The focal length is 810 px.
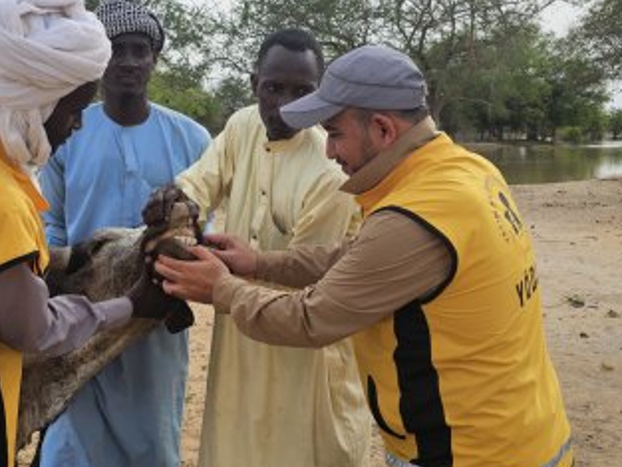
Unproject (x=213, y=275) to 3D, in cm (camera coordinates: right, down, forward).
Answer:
(-27, 11, 219)

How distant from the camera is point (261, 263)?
250 cm

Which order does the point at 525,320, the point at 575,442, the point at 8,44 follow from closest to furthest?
the point at 8,44, the point at 525,320, the point at 575,442

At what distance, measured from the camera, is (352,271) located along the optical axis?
6.15 ft

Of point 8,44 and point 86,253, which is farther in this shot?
point 86,253

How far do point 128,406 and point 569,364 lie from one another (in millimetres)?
4587

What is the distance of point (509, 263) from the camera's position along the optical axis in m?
1.93

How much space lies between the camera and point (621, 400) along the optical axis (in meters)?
5.72

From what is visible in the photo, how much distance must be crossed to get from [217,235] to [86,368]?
1.89 ft

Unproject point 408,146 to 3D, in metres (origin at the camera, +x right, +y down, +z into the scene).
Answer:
(0.24, -0.22, 2.04)

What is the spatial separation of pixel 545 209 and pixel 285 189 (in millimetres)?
17097

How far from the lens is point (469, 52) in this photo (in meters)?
23.5

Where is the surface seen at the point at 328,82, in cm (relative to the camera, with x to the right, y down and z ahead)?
(4, -38, 204)

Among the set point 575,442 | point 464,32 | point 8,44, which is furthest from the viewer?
point 464,32

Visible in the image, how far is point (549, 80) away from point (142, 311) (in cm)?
5642

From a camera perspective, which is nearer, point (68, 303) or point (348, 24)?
point (68, 303)

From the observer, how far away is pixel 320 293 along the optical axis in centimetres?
194

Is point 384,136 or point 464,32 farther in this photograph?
point 464,32

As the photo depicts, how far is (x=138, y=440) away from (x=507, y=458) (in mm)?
1388

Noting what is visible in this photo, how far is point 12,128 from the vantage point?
164 cm

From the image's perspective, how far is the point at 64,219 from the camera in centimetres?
294

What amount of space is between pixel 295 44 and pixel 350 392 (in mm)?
1138

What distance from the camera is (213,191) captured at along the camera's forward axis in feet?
8.97
